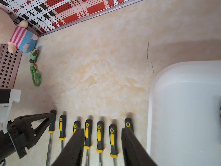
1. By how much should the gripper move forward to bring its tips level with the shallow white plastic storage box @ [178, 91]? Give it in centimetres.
I'd say 10.5 centimetres.
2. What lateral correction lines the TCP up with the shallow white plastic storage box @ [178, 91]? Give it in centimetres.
About 14.9 centimetres to the right.
